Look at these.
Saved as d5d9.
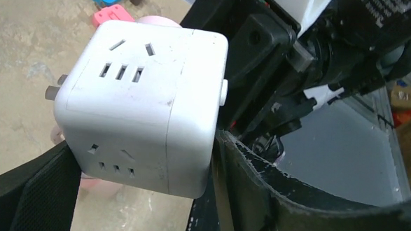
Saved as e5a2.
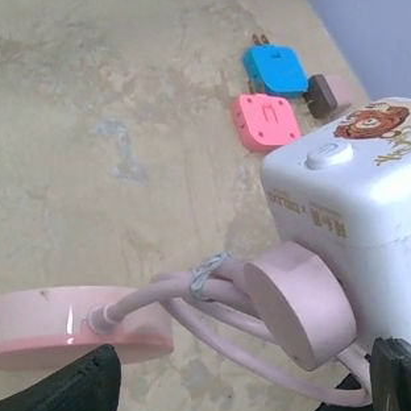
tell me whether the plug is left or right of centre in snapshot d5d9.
left
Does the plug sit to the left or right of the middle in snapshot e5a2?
right
